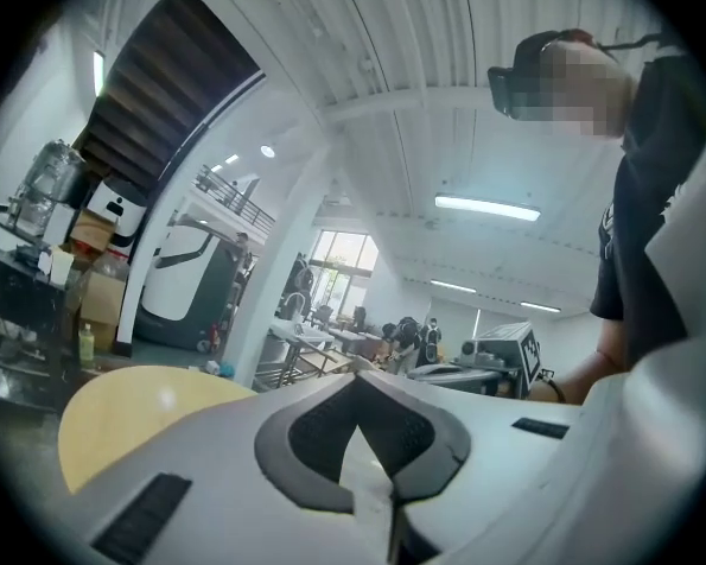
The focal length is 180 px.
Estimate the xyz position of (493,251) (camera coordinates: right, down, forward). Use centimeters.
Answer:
(204.9, -45.9, 220.6)

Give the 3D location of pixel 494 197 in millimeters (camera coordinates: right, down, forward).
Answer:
(1484, -895, 1485)

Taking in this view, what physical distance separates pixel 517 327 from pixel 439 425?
246 millimetres

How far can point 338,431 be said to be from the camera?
8.6cm

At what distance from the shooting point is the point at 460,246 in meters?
2.514

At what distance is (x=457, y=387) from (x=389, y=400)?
0.110m

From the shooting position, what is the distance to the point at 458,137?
3.517 ft

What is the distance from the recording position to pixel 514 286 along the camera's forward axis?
262.7 cm

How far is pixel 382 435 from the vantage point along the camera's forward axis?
78 mm

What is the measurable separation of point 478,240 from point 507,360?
2.668 metres

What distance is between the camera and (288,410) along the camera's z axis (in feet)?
0.223

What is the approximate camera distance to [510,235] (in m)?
1.778

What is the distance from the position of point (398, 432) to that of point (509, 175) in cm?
209.5

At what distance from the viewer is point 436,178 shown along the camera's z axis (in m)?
1.690

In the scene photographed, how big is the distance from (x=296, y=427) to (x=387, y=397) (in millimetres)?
47

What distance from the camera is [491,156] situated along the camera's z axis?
1.134 metres

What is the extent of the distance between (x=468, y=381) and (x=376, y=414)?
0.396 ft

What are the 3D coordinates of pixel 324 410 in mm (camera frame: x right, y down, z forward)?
(-15, 65, 79)
